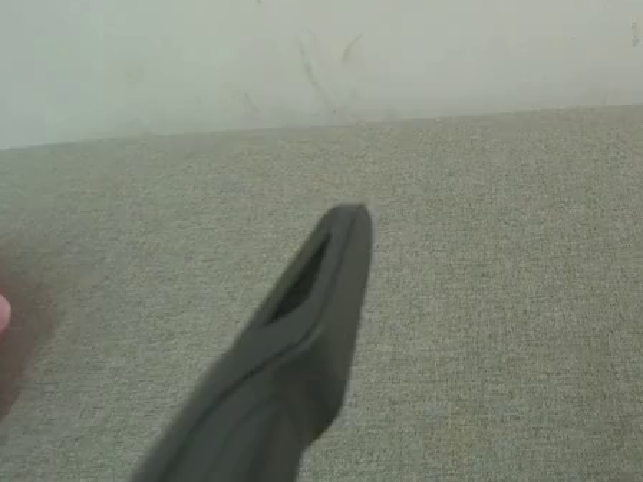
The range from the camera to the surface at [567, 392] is 10 inches.
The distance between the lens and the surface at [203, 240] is 15 inches.
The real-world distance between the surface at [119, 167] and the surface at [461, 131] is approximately 8 inches.
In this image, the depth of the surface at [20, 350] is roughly 14 inches.
